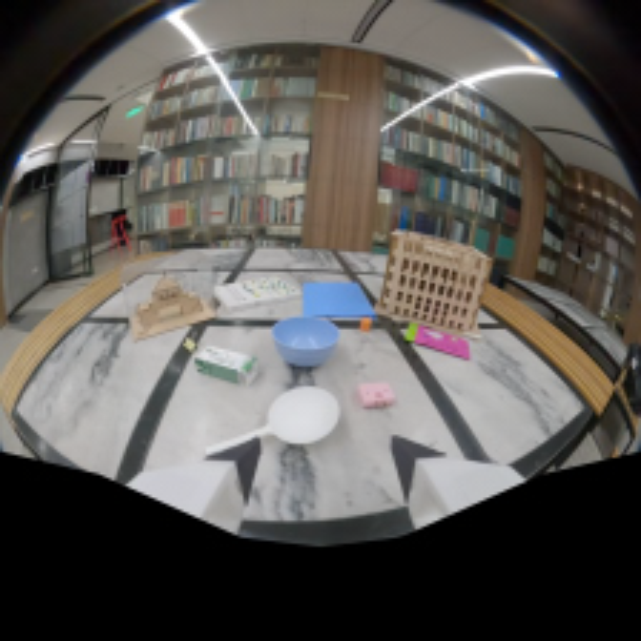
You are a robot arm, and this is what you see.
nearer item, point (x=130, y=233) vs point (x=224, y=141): point (x=224, y=141)
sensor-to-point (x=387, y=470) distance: 0.3 metres
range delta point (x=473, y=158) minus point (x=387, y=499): 1.7 metres
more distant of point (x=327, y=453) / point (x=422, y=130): point (x=422, y=130)
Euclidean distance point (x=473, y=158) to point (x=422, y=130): 0.7 metres
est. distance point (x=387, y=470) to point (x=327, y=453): 0.1 metres
